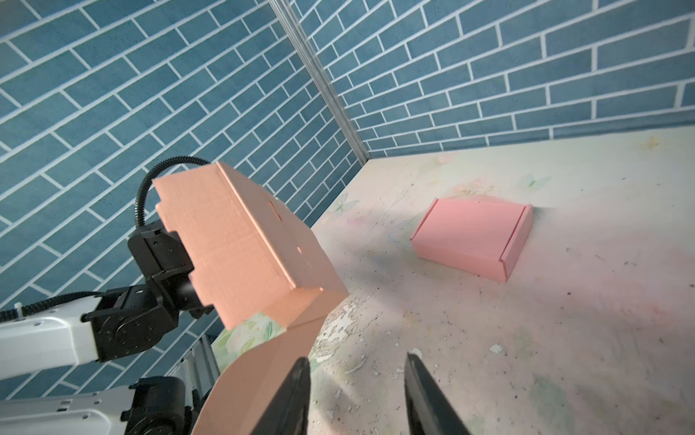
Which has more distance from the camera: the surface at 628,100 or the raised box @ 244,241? The surface at 628,100 lies farther out.
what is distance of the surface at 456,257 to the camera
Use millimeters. Its depth is about 377mm.
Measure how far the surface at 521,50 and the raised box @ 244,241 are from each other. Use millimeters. 557mm
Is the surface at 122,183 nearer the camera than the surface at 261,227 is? no
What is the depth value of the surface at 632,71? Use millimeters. Close to 374mm.
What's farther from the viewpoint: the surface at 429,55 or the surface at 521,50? The more distant is the surface at 429,55.
